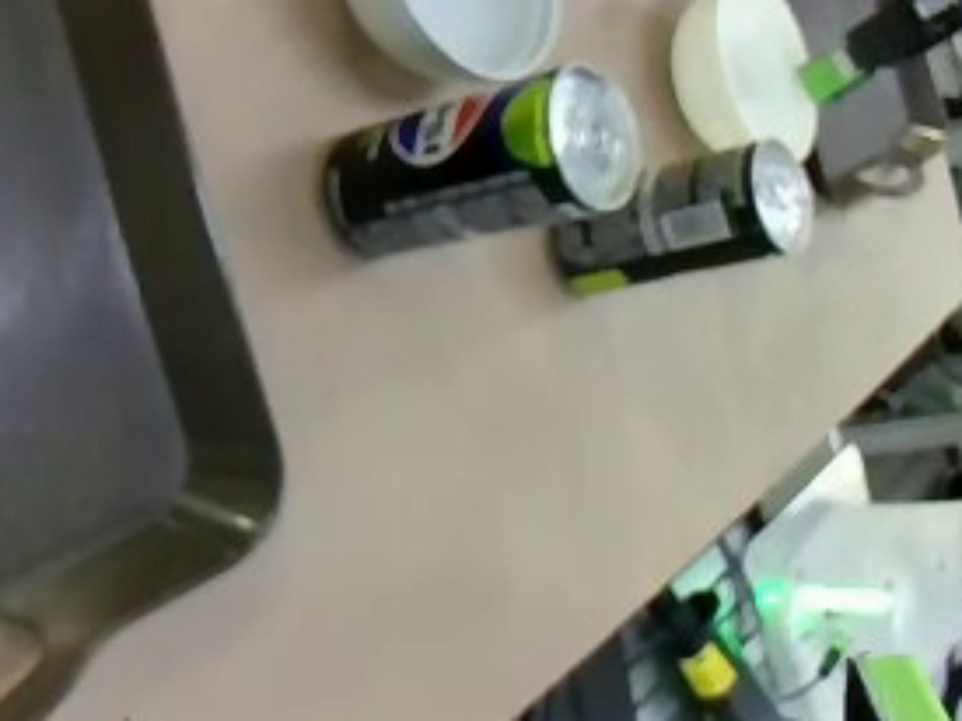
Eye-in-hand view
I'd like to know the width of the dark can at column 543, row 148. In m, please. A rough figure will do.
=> Close to 0.05 m.
